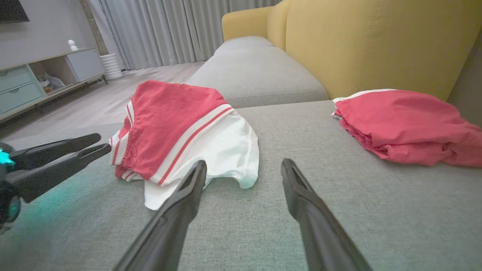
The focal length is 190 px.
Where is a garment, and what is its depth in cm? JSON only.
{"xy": [183, 129], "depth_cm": 22.9}
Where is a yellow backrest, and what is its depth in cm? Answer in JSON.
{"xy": [370, 44], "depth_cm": 45.7}
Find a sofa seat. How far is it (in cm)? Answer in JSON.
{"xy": [255, 74], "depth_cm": 68.9}
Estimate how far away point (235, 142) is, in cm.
22.7
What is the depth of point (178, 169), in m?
0.215
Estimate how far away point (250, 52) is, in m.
1.145
